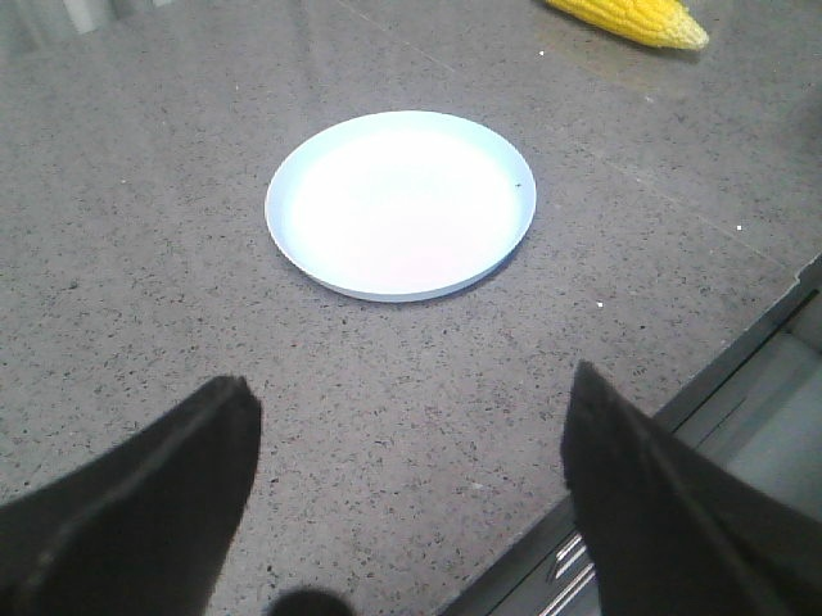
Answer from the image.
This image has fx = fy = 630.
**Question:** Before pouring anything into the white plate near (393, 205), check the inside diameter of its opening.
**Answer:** About 17cm.

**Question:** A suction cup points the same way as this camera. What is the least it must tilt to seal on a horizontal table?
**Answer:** About 38°.

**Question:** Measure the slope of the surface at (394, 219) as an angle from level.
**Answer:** About 0°.

